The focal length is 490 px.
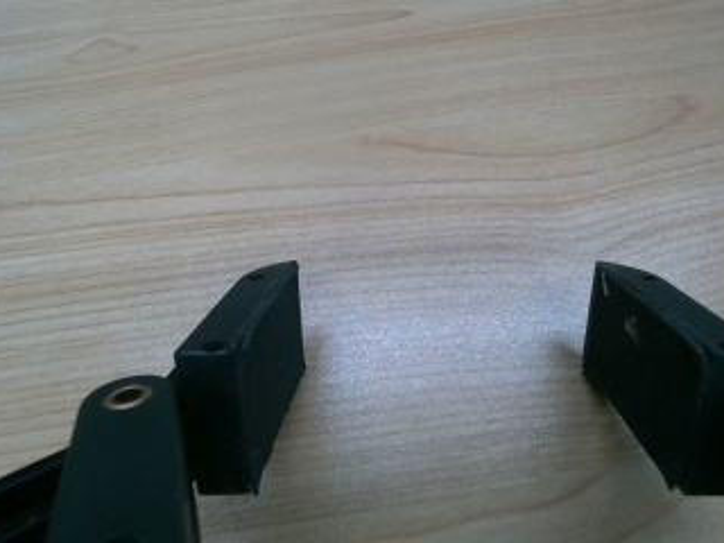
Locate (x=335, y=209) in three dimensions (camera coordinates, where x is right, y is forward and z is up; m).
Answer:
(-0.006, 0.128, 0.016)

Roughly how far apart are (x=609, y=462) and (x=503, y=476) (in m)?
0.022

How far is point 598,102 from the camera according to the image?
5.57 inches

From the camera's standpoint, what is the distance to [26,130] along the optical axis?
0.147m

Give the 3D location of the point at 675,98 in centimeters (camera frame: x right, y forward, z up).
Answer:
(9.5, 14.1, 5.2)

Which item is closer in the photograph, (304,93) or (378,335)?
(378,335)

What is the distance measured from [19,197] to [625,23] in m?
0.192

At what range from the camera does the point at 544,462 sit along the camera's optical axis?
0.095m

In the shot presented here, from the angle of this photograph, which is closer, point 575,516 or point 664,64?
point 575,516

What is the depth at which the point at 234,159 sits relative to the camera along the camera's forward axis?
0.137 metres

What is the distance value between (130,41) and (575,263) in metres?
0.155

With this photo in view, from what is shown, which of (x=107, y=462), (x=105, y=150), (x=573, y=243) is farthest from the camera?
(x=105, y=150)

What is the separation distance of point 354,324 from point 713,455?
71 millimetres

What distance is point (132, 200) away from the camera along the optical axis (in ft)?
0.435

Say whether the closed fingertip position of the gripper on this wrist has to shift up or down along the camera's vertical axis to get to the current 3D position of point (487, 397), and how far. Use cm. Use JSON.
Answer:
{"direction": "down", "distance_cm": 1.9}

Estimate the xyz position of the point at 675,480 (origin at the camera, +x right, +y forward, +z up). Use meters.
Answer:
(0.045, 0.067, -0.030)

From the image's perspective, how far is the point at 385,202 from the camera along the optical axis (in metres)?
0.128

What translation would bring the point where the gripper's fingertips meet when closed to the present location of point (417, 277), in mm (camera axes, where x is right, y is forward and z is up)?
(-4, 4, 6)

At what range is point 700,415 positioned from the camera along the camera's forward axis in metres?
0.062

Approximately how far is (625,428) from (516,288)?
0.037 metres

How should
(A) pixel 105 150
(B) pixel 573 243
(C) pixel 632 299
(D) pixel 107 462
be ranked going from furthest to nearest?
(A) pixel 105 150 > (B) pixel 573 243 > (C) pixel 632 299 > (D) pixel 107 462

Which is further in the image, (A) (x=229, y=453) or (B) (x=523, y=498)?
(B) (x=523, y=498)

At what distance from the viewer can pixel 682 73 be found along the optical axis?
146 millimetres

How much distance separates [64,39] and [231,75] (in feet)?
0.200

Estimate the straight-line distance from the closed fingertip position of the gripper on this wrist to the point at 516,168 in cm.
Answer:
4.7

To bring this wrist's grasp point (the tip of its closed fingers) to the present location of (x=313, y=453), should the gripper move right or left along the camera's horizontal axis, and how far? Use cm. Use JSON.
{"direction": "left", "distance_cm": 2.7}

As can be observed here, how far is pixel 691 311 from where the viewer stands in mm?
70
